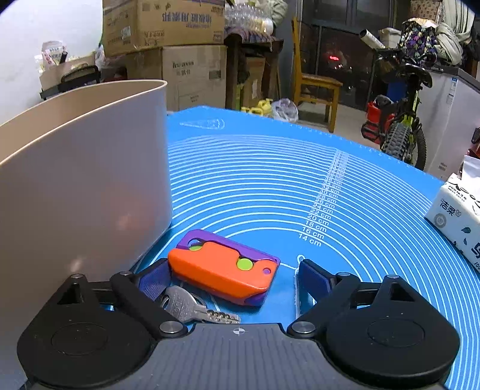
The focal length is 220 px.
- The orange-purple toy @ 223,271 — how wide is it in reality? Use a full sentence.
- The orange-purple toy @ 223,271 is roughly 4.0 centimetres across.
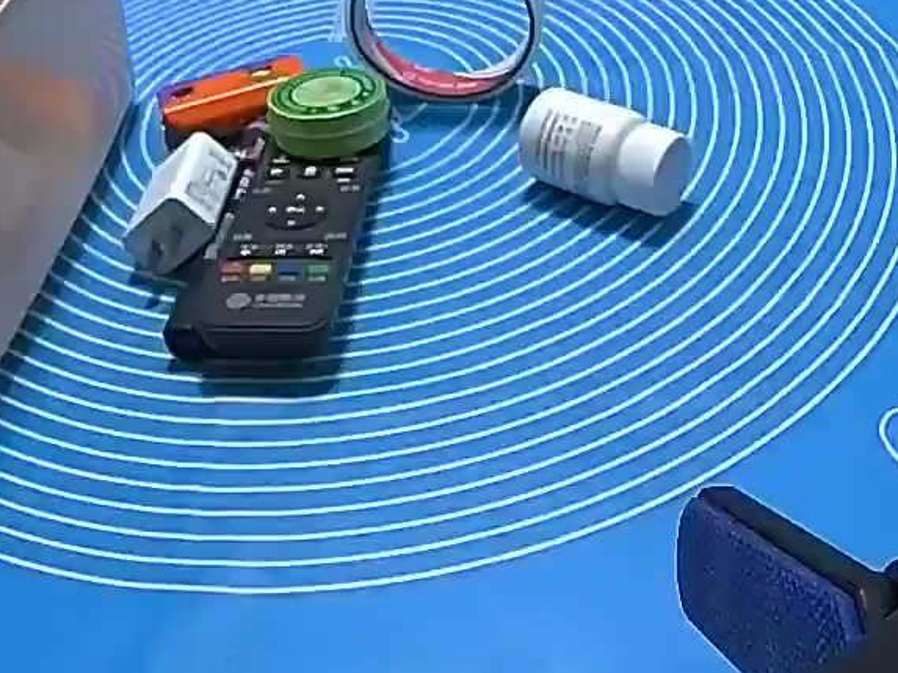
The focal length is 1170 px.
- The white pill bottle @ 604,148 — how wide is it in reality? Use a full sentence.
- The white pill bottle @ 604,148 is roughly 3.8 centimetres across.
